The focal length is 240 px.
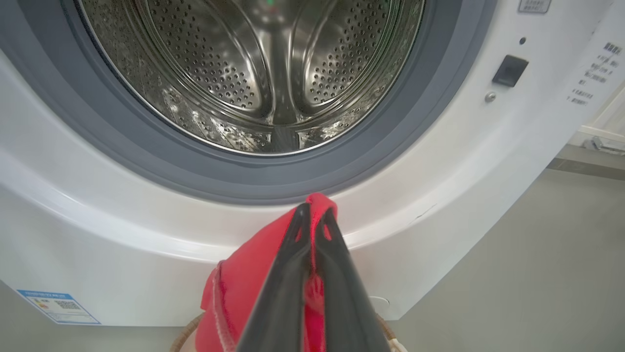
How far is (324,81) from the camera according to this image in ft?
1.56

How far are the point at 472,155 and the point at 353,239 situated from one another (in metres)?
0.16

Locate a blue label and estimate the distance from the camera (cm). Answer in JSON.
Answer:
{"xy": [58, 306], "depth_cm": 29.7}

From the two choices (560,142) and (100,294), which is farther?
(100,294)

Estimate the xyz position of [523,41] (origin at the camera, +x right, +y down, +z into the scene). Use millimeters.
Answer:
(163, -99, 176)

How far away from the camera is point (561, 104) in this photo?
0.19m

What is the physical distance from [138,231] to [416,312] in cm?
53.3

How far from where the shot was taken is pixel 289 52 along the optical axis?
1.481ft

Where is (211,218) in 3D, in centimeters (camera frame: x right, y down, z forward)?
(-11.0, 5.4, 25.6)

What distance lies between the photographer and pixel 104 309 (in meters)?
0.32

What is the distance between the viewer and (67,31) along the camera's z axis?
0.16 meters

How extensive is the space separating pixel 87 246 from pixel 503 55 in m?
0.42

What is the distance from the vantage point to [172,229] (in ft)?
0.84

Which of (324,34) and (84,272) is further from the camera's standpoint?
(324,34)

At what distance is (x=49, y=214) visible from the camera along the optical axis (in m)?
0.20

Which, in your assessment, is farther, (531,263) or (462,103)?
(531,263)

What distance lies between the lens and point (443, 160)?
24.0 cm

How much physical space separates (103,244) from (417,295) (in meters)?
0.45
